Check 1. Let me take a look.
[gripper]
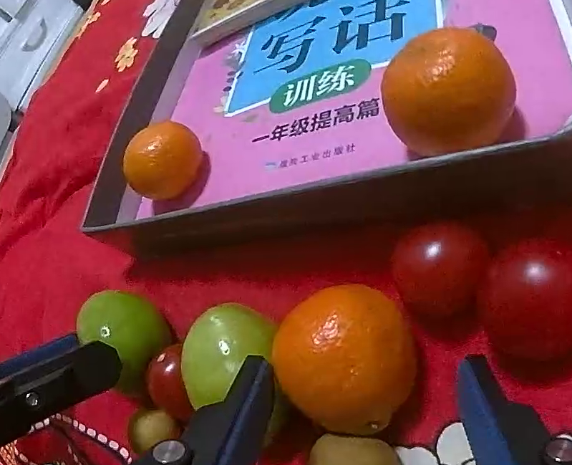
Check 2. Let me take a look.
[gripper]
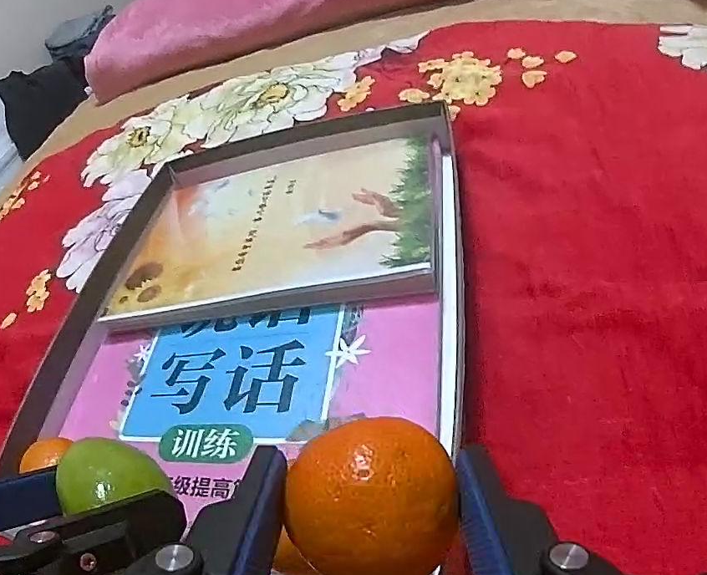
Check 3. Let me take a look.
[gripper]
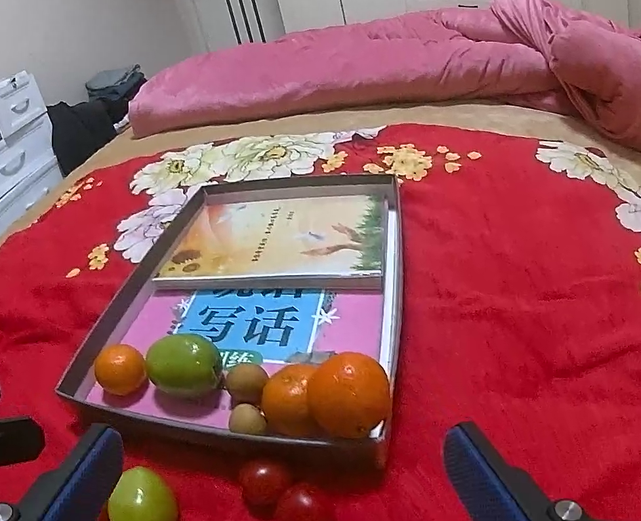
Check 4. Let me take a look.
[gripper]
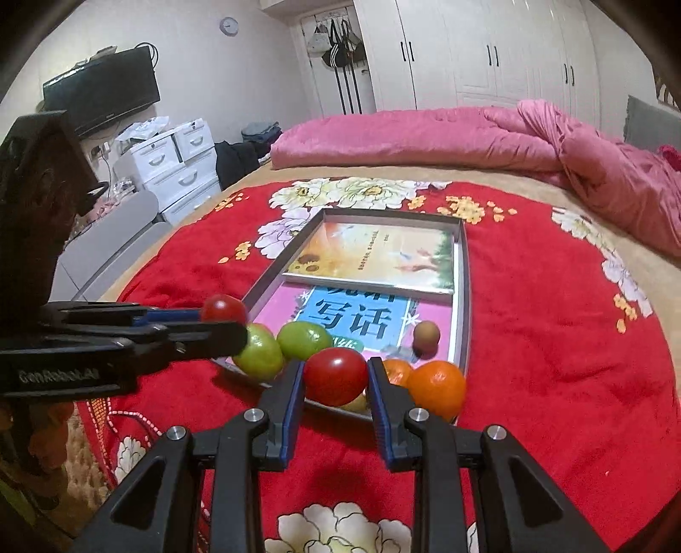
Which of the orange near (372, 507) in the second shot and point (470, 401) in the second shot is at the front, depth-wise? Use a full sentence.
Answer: Between the orange near (372, 507) in the second shot and point (470, 401) in the second shot, the one that comes first in depth is the orange near (372, 507) in the second shot.
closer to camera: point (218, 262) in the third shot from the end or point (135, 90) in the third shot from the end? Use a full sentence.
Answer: Looking at point (218, 262) in the third shot from the end and point (135, 90) in the third shot from the end, what sits nearer the lens is point (218, 262) in the third shot from the end.
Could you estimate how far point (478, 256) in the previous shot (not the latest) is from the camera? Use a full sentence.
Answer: The z-distance from the camera to point (478, 256) in the previous shot (not the latest) is 32.2 cm.
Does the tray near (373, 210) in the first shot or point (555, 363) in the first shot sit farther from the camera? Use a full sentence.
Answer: Between point (555, 363) in the first shot and the tray near (373, 210) in the first shot, the one that lies farther from the camera is the tray near (373, 210) in the first shot.
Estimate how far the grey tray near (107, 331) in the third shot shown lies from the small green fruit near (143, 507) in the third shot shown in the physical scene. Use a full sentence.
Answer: The actual distance between the small green fruit near (143, 507) in the third shot shown and the grey tray near (107, 331) in the third shot shown is close to 16.3 cm.
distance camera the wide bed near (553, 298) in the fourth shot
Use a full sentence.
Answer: The distance between the lens and the wide bed near (553, 298) in the fourth shot is 22.6 cm.
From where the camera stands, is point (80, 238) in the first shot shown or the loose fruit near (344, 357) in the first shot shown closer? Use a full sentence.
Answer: Comparing point (80, 238) in the first shot shown and the loose fruit near (344, 357) in the first shot shown, the smaller distance from the camera belongs to the loose fruit near (344, 357) in the first shot shown.
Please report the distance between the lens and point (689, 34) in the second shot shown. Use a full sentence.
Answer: The scene depth at point (689, 34) in the second shot shown is 33.6 cm.
